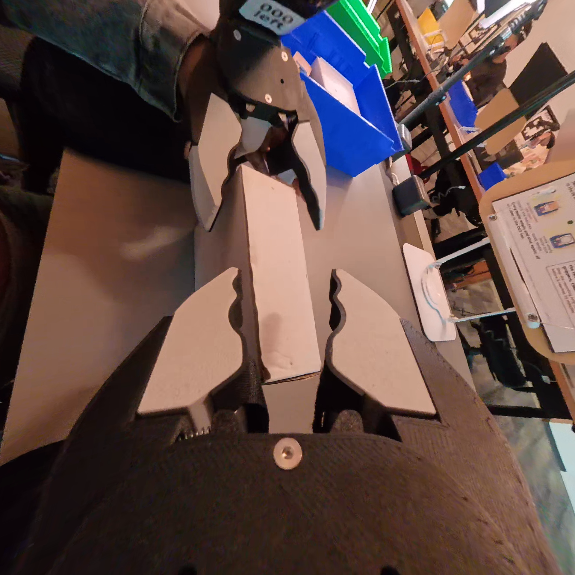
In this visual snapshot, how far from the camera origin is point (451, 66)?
2.11 m

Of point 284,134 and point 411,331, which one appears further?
point 284,134

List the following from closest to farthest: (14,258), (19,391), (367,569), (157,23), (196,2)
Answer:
(367,569), (19,391), (157,23), (14,258), (196,2)

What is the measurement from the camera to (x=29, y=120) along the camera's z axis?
0.961 ft

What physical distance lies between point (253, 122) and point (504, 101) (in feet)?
7.10

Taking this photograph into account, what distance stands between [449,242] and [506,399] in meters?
2.10

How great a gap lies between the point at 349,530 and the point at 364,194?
55.6 centimetres

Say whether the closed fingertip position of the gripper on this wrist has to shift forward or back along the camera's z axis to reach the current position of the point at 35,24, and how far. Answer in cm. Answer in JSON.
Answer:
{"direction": "forward", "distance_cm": 3.5}

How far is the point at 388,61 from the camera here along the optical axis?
66.6cm

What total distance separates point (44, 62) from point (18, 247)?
0.513 feet

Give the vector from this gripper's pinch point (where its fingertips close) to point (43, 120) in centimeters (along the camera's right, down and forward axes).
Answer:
(-19.8, -12.7, 5.1)

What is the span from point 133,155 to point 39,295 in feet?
0.47

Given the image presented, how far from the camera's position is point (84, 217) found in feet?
0.66

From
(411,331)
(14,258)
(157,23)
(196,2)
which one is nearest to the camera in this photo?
(411,331)

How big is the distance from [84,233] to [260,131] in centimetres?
17.1

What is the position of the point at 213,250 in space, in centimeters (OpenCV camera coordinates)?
(-6.3, -3.2, 20.6)

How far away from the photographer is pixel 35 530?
0.04 meters

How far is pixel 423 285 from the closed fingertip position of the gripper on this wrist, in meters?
0.51

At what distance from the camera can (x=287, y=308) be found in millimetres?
162

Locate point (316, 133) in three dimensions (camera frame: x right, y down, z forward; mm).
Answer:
(27, -140, 219)

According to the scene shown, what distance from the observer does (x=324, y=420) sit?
0.28 m

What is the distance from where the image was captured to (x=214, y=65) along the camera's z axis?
16.7 centimetres

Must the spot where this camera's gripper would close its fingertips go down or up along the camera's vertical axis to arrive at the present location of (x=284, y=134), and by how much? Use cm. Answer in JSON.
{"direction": "up", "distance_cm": 13.1}

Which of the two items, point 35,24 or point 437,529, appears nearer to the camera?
point 437,529

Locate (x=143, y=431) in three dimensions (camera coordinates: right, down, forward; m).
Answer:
(-0.034, 0.034, 0.057)

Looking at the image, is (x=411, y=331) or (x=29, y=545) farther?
(x=411, y=331)

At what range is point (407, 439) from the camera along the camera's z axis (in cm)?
5.6
